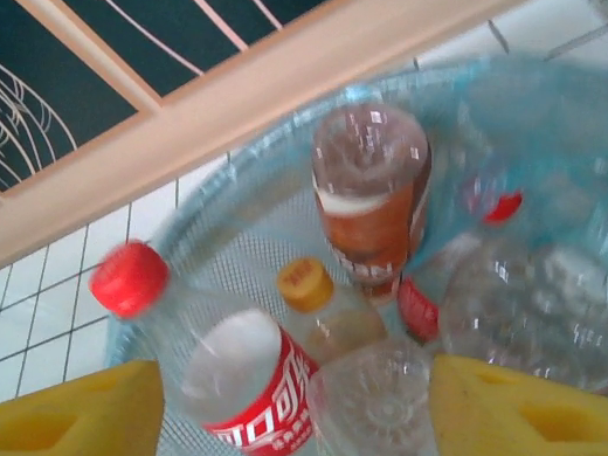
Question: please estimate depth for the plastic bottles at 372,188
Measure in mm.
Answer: 200 mm

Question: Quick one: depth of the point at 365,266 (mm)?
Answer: 247 mm

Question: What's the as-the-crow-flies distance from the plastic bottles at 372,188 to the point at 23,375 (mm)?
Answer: 708 mm

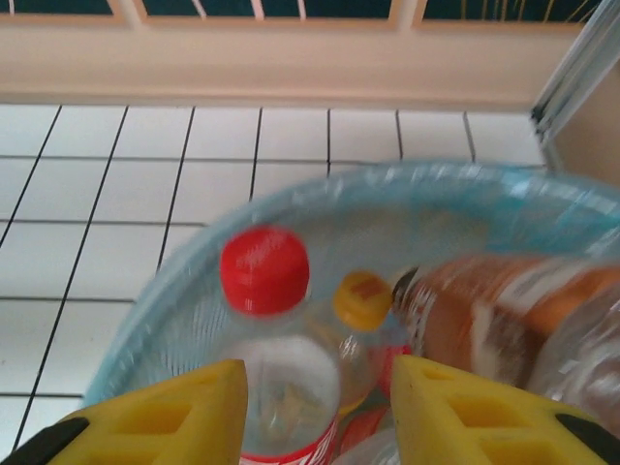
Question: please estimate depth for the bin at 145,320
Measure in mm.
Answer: 137 mm

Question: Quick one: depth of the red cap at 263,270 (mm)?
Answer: 130 mm

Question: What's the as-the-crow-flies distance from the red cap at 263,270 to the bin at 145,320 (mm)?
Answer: 48 mm

